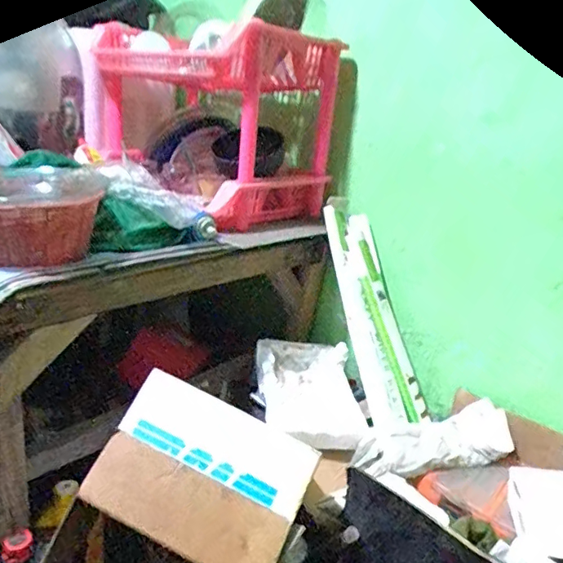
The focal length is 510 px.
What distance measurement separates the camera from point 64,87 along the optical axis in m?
1.01

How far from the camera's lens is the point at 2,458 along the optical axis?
771mm

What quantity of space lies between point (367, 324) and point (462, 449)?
27.6 cm

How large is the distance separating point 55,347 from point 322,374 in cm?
54.6

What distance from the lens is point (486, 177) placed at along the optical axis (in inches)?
36.35

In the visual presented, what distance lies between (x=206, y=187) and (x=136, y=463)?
55.4 cm

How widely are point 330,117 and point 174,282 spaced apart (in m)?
0.47

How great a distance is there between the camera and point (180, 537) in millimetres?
645

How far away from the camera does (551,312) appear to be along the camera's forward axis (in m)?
0.86

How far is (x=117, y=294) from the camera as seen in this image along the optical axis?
753mm

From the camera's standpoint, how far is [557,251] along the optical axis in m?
0.85

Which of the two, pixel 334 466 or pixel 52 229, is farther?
pixel 334 466

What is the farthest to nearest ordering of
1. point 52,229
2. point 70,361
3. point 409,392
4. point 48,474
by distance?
point 409,392 → point 48,474 → point 70,361 → point 52,229

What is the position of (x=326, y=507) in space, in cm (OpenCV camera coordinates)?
(7.2, 35.8, 80.3)

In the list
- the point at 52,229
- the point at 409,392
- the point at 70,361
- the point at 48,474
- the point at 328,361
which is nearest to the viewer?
the point at 52,229

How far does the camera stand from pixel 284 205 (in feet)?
3.39

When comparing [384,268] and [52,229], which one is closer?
[52,229]

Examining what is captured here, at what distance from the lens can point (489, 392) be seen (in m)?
0.95

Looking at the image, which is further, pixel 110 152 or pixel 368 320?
pixel 110 152

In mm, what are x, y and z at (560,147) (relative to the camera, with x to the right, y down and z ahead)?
(456, -220, 832)

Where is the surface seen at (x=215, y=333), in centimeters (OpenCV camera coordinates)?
(-13.4, 10.6, 103.9)

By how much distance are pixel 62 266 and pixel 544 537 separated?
78.1 centimetres

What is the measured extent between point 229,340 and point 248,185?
1.113ft
